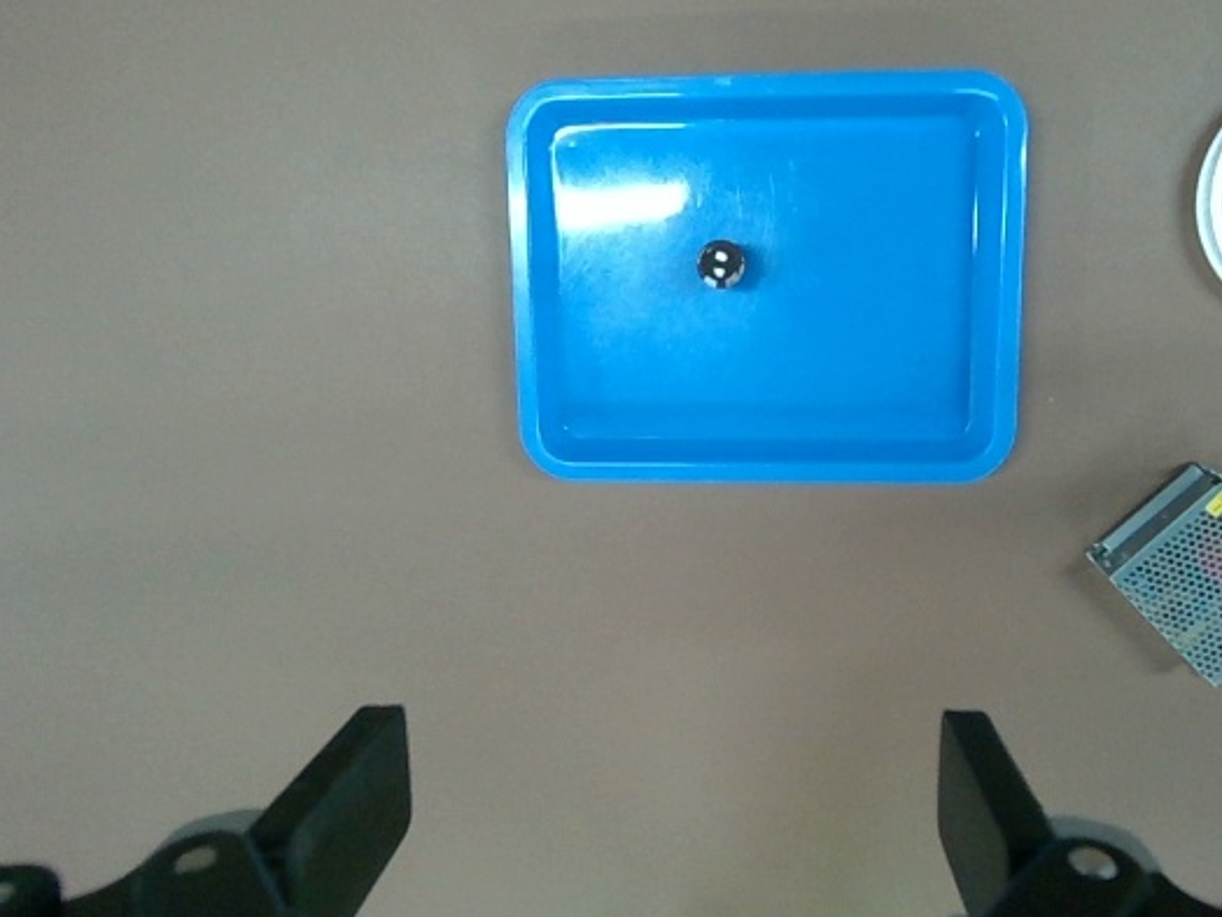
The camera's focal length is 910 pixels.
(1) Say the depth of the tray. Measure in inches.
Solution: That's 24.2 inches.
(2) Quick one: is the tray under 9 inches wide?
Solution: no
